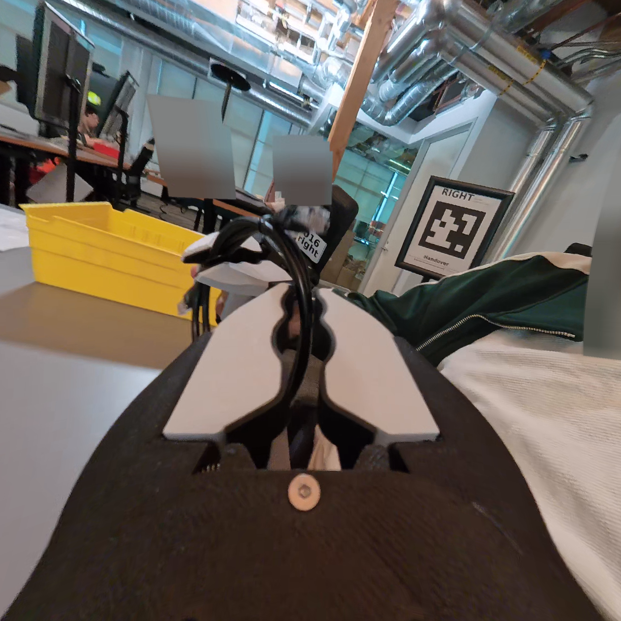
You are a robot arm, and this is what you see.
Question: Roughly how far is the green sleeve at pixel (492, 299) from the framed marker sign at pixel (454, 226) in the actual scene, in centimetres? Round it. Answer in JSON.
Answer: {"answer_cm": 63}

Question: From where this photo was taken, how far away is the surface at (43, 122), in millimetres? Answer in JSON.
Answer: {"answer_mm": 912}

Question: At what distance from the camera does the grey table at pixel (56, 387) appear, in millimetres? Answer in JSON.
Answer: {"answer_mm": 243}

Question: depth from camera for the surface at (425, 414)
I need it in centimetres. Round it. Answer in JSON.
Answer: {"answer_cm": 7}

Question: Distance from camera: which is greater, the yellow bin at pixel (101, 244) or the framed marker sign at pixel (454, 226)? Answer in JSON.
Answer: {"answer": "framed marker sign"}

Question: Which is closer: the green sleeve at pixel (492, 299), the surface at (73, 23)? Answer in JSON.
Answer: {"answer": "green sleeve at pixel (492, 299)"}

